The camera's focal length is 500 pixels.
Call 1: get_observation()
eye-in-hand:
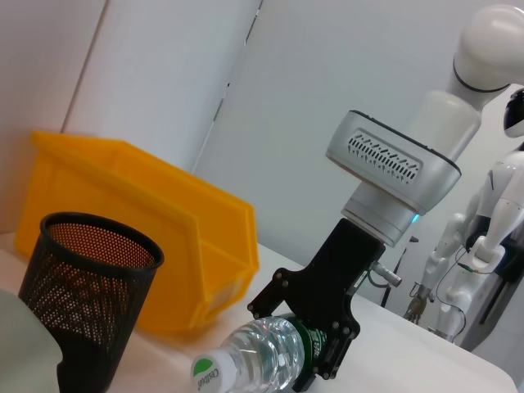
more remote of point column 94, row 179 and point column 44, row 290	point column 94, row 179
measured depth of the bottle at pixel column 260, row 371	37.3 cm
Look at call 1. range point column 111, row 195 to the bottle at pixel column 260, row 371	19.7 cm
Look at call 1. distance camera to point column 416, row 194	41.8 cm
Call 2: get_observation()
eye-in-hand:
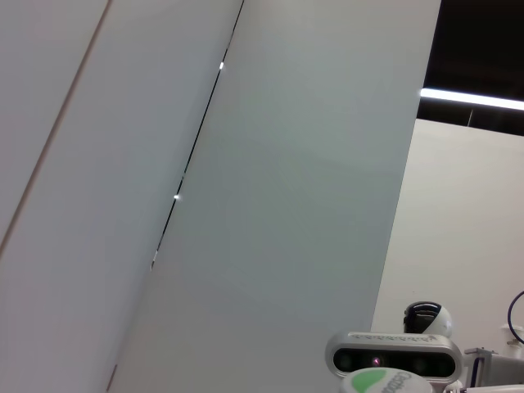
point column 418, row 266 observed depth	279.5 cm
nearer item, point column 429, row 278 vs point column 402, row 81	point column 402, row 81
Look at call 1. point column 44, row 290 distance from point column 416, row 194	29.1 cm
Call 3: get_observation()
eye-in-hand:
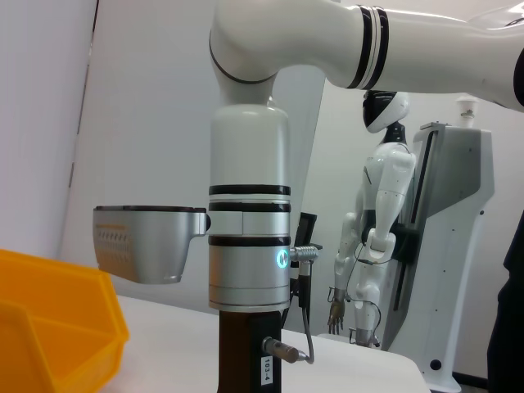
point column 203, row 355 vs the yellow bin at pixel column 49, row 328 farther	point column 203, row 355
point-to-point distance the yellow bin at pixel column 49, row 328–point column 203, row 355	20.6 cm
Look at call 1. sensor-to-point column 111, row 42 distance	53.5 cm
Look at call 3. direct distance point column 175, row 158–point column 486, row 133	147.6 cm
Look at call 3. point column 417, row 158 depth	207.4 cm
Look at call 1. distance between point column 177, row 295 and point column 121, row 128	28.7 cm
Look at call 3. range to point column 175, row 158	84.4 cm
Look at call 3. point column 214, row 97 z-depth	83.0 cm
